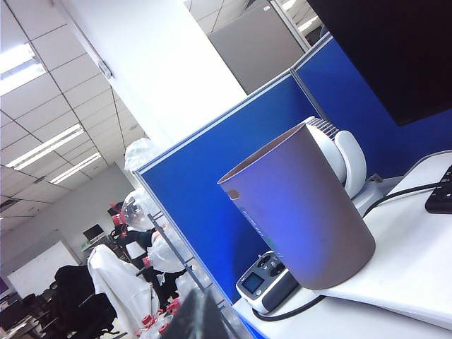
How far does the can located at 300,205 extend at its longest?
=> Around 29.8 centimeters.
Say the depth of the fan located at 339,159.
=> Around 78.8 centimeters.
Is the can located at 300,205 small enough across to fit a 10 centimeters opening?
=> Nope.
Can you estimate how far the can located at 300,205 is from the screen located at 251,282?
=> Around 35.0 centimeters.
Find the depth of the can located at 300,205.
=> Around 52.2 centimeters.
